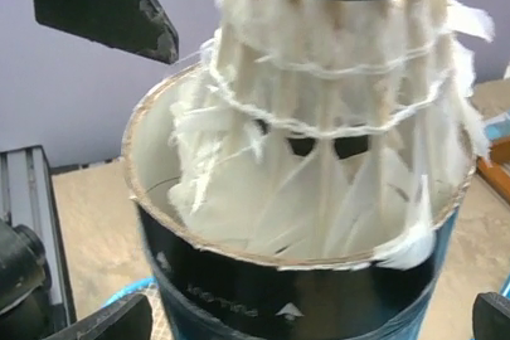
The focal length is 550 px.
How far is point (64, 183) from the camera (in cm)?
66.1
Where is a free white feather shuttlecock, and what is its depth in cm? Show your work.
Position in the image: (328, 73)
Endpoints: (312, 258), (347, 1)
Span in the image = √((347 - 312)² + (258 - 1)²) = 259 px
True span ≈ 4.3 cm
Distance from the camera = focal length · true span / span in the image = 550 · 4.3 / 259 = 9.1 cm
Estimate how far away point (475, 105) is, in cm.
81.9
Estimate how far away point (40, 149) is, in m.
0.696
